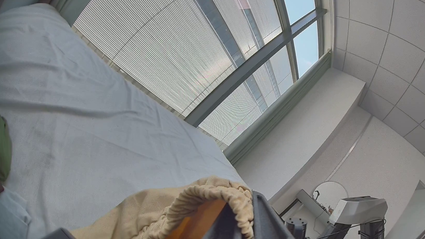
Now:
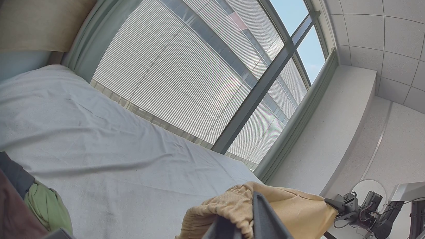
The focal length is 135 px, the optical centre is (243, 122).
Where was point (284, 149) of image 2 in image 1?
[258, 135]
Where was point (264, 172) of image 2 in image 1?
[234, 154]
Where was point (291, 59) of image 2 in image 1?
[284, 48]
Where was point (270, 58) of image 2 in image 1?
[264, 41]
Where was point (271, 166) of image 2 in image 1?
[242, 149]
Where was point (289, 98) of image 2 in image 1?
[273, 87]
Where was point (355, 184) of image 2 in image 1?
[319, 183]
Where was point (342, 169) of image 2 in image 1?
[309, 167]
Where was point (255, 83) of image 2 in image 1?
[242, 63]
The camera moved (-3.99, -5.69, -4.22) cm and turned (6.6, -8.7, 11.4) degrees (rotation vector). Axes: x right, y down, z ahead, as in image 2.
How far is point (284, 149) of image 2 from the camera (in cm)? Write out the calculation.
Match in image 1: (258, 135)
Lens distortion: small
With the camera's turn undone = (258, 135) rotated by (-6.6, 8.7, -11.4) degrees = (284, 146)
Shift in y = 146 − 149 = -3 px, too small to triangulate
Depth by eye ≈ 200.0 cm
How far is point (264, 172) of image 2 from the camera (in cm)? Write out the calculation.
Match in image 1: (234, 154)
Lens distortion: small
With the camera's turn undone = (234, 154) rotated by (-6.6, 8.7, -11.4) degrees = (263, 170)
Shift in y = 170 − 172 = -2 px, too small to triangulate
Depth by eye ≈ 190.4 cm
